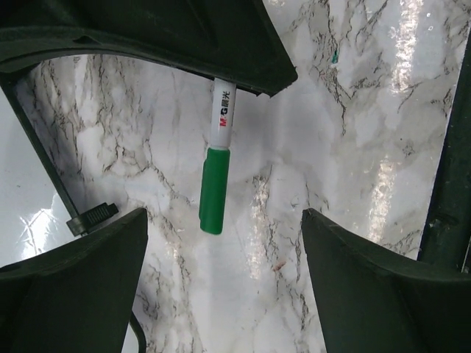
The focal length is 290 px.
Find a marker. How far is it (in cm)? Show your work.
Location: (211, 198)
Edge pixels: (209, 233), (224, 80)
Size in the image = sqrt((224 - 209)**2 + (233 - 80)**2) = 154 px
Real size ~ 7.0 cm
Depth = focal length * real size / size in the image = 290 * 7.0 / 154 = 13.2 cm
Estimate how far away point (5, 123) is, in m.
0.215
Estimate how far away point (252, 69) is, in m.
0.119
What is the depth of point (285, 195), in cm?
20.9
